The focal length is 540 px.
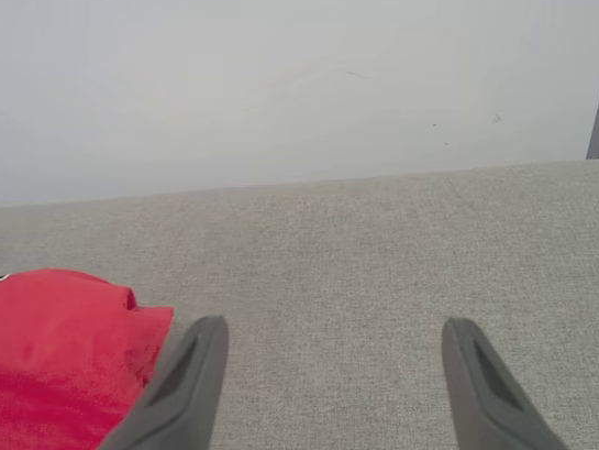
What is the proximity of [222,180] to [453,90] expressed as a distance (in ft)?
0.86

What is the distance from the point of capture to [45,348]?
24.7 centimetres

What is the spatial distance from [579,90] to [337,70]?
0.24 m

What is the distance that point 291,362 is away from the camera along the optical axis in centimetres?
28.4

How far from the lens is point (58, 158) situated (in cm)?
60.3

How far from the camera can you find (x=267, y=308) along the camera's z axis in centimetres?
31.6

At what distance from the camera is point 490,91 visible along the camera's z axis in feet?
1.77

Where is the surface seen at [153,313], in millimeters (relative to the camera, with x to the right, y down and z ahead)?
(-70, 42, 267)

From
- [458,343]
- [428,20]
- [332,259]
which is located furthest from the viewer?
[428,20]

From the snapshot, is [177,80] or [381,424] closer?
[381,424]

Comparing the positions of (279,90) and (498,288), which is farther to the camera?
(279,90)

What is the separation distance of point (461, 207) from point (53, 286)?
255 millimetres

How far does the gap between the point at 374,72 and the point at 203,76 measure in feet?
0.54

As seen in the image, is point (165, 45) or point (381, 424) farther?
point (165, 45)

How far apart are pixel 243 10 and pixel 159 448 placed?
19.01 inches

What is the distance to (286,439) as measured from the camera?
0.25m

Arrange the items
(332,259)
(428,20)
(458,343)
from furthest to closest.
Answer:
1. (428,20)
2. (332,259)
3. (458,343)

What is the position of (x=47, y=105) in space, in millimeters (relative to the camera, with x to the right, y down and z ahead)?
(-252, -120, 566)

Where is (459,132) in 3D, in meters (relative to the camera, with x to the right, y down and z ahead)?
(0.168, -0.096, 0.567)

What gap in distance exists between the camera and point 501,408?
0.284 feet

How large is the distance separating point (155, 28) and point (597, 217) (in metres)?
0.41

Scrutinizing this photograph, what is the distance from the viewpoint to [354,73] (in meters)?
0.54

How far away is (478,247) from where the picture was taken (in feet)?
1.10
